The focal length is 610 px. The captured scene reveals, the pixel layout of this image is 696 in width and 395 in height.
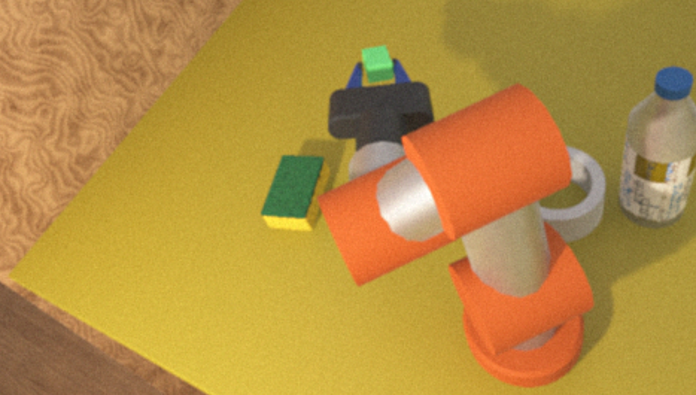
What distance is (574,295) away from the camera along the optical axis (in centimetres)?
54.1

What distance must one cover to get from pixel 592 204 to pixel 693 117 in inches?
5.66

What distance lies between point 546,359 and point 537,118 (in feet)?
0.903

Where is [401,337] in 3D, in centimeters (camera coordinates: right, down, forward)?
(6.0, 15.2, 69.4)

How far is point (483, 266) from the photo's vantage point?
0.525 meters

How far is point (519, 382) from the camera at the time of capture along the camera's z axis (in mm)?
620

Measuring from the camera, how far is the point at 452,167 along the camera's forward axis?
43.7 cm

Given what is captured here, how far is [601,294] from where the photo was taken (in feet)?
2.175

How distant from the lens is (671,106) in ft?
1.820

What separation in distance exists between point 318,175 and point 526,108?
407 mm

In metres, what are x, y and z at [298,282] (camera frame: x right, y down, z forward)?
(-0.060, 0.103, 0.767)

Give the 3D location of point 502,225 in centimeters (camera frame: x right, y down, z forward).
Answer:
(12.0, 2.1, 48.0)

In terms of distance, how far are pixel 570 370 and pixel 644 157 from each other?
0.726ft

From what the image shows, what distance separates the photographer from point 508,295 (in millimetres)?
539

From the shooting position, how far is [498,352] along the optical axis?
0.559 metres

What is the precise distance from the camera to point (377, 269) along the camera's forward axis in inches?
20.99
